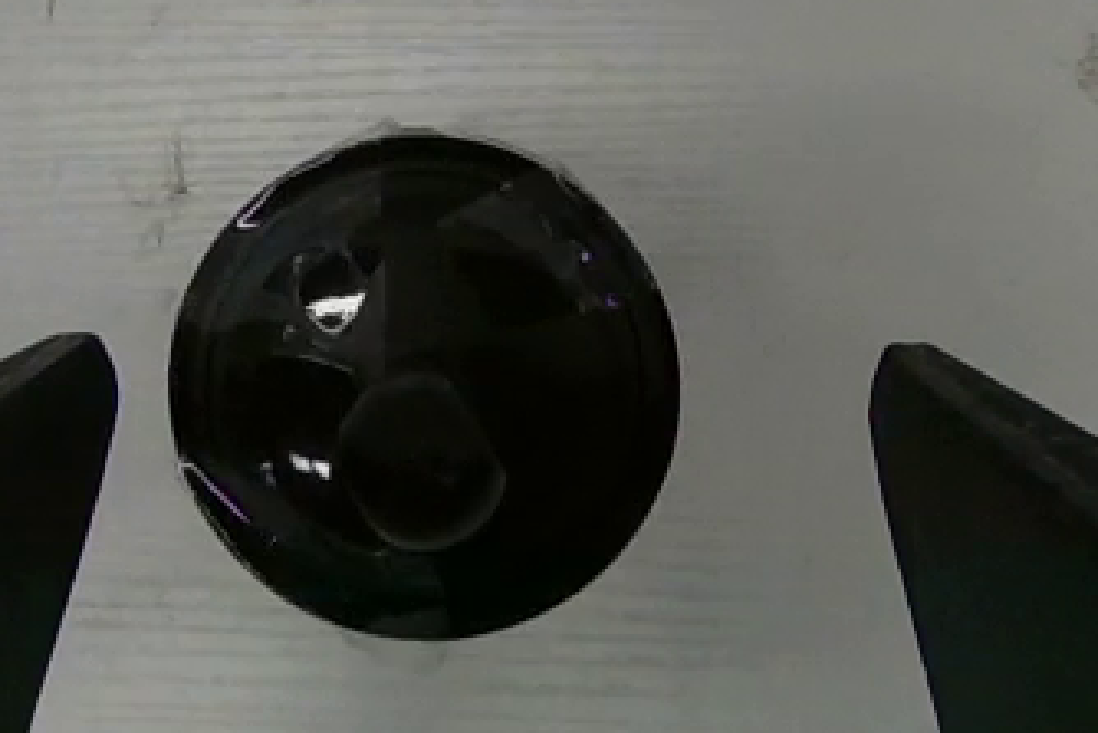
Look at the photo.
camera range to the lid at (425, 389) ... 13 centimeters
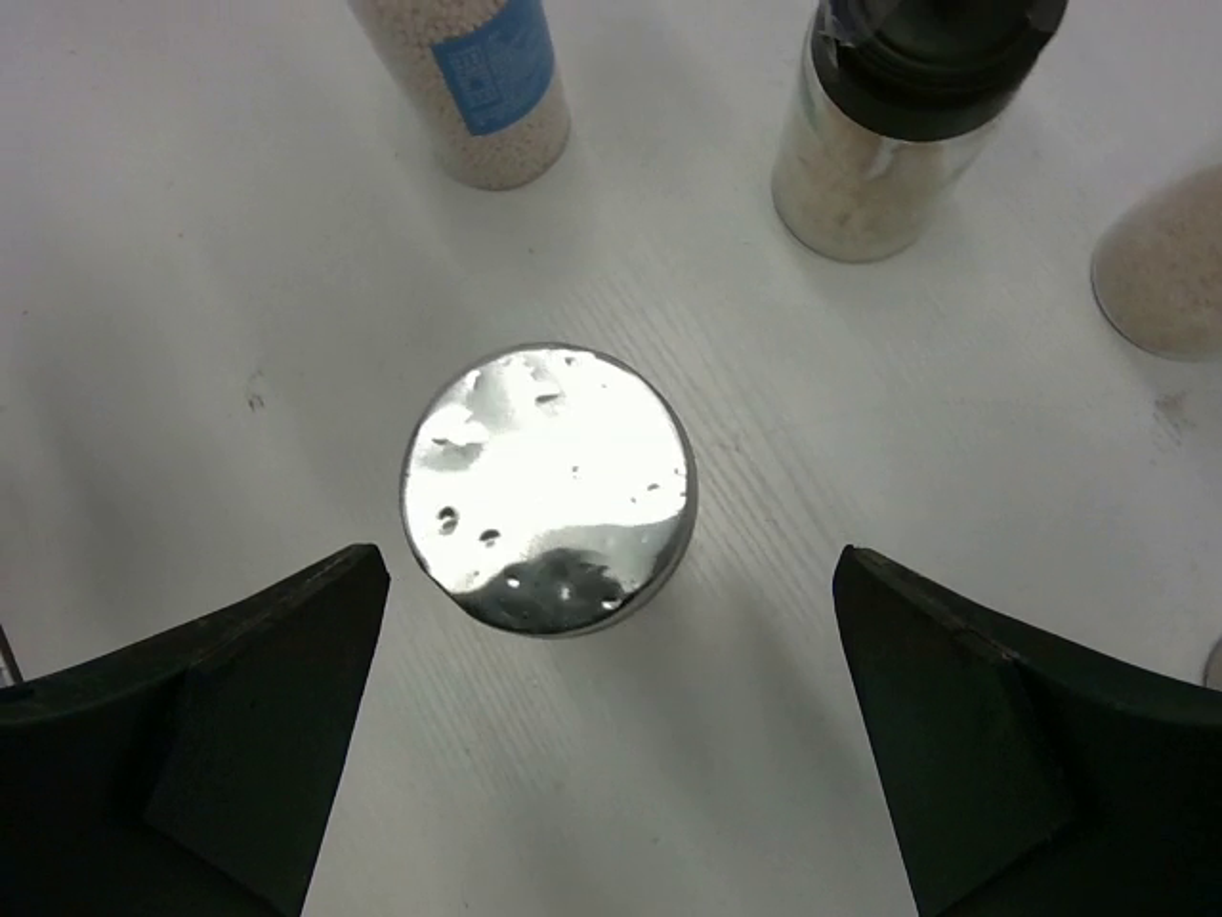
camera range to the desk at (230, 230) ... 32 centimeters
